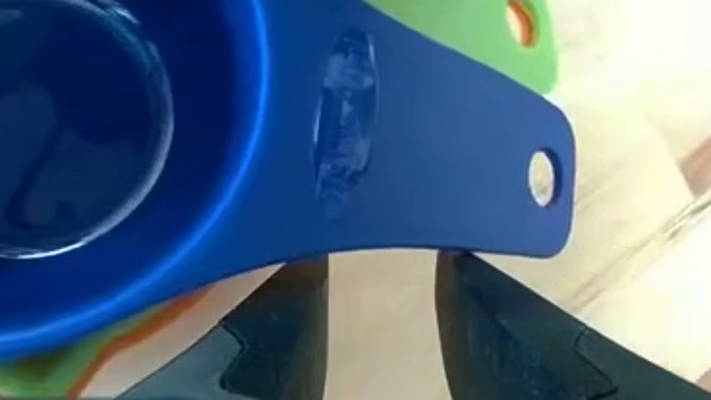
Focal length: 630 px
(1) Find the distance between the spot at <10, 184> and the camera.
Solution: Depth: 10.9 cm.
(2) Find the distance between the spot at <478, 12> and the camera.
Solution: Depth: 11.4 cm.
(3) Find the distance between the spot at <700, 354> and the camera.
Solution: Depth: 19.5 cm.
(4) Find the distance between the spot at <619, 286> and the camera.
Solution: Depth: 18.6 cm.
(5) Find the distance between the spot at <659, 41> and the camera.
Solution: Depth: 19.6 cm.
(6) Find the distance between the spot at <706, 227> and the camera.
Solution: Depth: 19.8 cm.
